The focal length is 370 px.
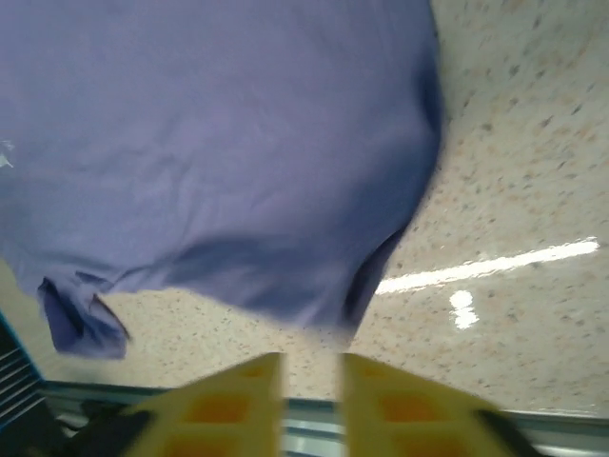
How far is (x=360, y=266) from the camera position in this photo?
216mm

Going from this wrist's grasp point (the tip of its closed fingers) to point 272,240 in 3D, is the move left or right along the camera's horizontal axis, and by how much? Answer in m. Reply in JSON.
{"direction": "left", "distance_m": 0.023}

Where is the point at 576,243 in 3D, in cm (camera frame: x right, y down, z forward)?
(11.4, 0.5, 15.5)

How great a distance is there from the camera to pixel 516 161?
15.5 centimetres

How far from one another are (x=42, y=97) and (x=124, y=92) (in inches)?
4.54

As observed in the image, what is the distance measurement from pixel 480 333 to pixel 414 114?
11.7cm

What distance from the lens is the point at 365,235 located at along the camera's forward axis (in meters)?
0.21

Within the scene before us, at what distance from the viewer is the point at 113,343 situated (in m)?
0.44

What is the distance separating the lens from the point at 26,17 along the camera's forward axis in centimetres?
28.8

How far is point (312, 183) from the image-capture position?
211mm

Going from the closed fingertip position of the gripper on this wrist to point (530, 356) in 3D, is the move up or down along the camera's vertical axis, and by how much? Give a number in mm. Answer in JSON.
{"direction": "down", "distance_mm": 27}

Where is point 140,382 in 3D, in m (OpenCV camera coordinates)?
(-0.201, 0.182, 0.449)

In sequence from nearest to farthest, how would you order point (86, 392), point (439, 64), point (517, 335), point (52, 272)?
point (439, 64) < point (517, 335) < point (52, 272) < point (86, 392)

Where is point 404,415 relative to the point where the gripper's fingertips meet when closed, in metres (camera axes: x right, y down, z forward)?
(0.018, 0.001, -0.021)

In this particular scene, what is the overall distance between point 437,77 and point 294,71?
72mm

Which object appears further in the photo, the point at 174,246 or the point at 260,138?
the point at 174,246

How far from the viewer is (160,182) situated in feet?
0.92

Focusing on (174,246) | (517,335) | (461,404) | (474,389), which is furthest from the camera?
(174,246)

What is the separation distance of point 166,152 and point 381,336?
0.19m

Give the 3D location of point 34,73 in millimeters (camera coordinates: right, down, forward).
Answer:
(-229, -134, 311)

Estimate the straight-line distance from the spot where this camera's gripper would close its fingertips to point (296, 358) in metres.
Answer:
0.20

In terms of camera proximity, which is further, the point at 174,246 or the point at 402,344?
the point at 174,246

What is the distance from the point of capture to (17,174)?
40.3cm

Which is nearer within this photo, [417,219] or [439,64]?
[439,64]

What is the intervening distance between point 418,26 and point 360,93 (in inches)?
1.47

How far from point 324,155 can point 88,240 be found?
0.29 metres

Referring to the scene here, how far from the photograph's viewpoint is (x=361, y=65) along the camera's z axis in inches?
6.77
